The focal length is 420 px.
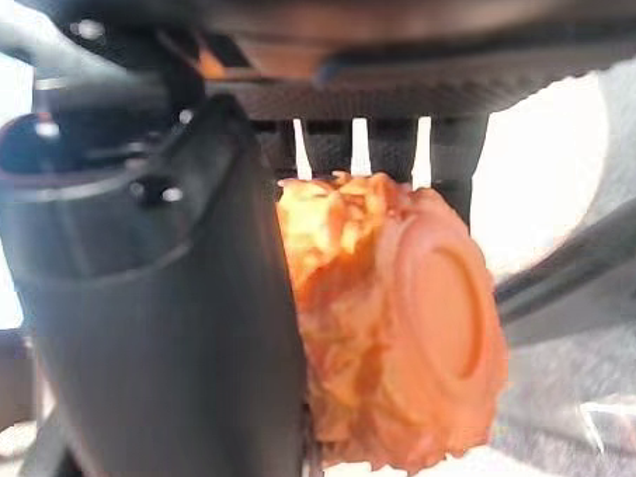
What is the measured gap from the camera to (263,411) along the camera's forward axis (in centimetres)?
5.9

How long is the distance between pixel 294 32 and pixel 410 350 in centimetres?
6.1

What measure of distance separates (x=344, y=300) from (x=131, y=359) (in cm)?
4.6

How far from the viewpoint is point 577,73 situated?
0.182ft

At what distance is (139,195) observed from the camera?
0.137ft

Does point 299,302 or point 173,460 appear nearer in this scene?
point 173,460

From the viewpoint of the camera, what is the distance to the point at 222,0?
0.143 ft

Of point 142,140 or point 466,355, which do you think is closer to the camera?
point 142,140

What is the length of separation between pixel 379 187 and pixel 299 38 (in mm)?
60

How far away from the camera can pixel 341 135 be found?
113 millimetres

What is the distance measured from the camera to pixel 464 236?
107 millimetres

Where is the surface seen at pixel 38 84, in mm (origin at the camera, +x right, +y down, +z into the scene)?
(-31, -17, 49)

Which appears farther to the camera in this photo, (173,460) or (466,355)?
(466,355)

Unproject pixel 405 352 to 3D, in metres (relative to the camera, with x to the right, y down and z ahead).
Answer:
(0.017, 0.023, 0.082)

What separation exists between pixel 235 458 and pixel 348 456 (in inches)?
1.37

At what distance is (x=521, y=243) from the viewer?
29.2 centimetres

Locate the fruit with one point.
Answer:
[442, 316]

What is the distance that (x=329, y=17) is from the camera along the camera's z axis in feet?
0.147
